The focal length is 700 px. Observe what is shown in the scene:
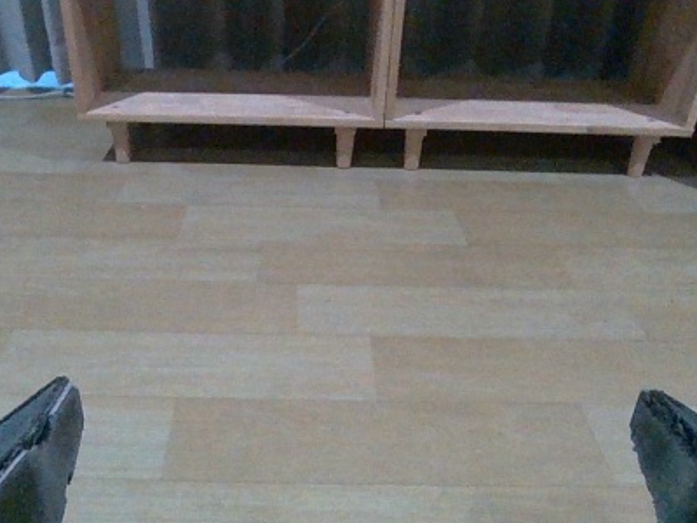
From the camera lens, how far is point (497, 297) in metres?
1.047

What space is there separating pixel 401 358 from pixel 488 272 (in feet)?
0.847

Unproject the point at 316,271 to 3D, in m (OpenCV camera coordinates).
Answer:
(-0.051, 0.015, 1.071)

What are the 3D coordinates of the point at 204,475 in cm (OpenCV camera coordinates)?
(-15.4, 22.8, 73.0)

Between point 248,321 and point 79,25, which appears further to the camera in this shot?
point 79,25

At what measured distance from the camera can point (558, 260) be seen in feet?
3.754

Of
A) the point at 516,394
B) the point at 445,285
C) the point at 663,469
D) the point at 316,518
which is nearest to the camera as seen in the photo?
the point at 663,469

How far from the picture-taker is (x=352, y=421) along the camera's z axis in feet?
2.683

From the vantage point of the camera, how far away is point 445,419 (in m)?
0.830

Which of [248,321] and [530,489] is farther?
[248,321]

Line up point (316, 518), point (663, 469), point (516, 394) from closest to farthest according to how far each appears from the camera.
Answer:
1. point (663, 469)
2. point (316, 518)
3. point (516, 394)

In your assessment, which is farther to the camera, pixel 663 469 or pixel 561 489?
pixel 561 489

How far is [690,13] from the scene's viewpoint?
1.383m

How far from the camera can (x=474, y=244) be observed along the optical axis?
3.840 ft

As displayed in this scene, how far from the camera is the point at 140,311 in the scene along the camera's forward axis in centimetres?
95.7

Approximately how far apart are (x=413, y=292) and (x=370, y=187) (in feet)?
1.137

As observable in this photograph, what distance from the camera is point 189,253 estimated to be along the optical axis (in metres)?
1.088

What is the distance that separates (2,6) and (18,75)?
176 mm

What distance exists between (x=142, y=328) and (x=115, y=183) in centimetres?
45.1

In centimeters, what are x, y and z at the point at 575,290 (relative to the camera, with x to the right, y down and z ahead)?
(34.1, 4.4, 107.8)

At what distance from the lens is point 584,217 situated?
50.43 inches

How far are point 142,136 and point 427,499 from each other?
3.391 ft

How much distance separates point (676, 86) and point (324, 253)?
841 millimetres
